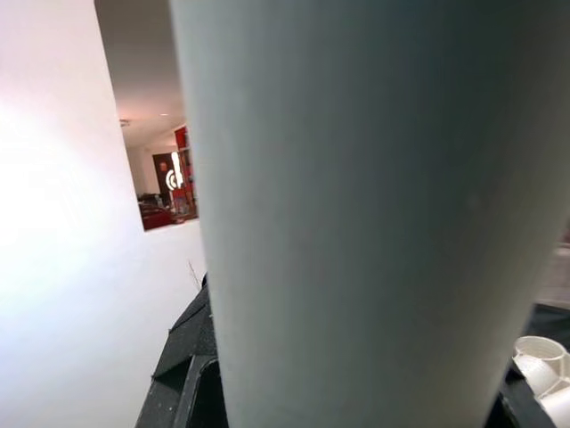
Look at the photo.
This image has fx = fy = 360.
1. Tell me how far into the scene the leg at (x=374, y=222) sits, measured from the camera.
~46 mm.
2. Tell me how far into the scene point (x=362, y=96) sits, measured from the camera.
~43 mm.
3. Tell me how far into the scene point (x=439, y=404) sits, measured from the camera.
~53 mm.
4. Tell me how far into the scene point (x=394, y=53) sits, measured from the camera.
~42 mm.
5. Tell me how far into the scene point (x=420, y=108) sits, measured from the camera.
~43 mm.
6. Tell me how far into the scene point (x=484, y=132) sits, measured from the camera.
~43 mm.
